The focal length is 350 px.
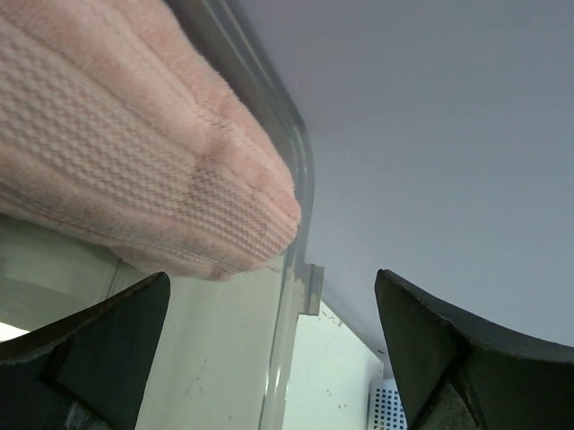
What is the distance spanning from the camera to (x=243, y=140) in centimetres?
15.3

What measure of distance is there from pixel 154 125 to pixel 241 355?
247 mm

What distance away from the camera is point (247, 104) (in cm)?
19.5

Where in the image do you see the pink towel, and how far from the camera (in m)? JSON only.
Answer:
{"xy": [135, 152], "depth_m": 0.116}

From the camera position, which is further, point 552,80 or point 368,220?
point 368,220

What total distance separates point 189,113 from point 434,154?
0.155 meters

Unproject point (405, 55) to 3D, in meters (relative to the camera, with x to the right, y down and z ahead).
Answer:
(0.054, -0.078, 0.167)

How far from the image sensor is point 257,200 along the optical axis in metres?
0.161

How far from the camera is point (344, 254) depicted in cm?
38.1

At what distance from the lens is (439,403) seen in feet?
0.294

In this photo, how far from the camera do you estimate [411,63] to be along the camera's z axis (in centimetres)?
16.9

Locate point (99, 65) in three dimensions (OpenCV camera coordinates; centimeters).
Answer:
(-5.5, -4.3, 9.8)

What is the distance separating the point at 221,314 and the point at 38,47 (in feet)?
0.756

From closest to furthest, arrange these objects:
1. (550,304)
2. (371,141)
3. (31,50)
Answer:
1. (31,50)
2. (371,141)
3. (550,304)

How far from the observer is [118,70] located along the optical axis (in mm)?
103

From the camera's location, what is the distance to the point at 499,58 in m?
0.156

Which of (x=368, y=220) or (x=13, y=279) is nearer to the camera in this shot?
(x=13, y=279)

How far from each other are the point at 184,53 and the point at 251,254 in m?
0.095
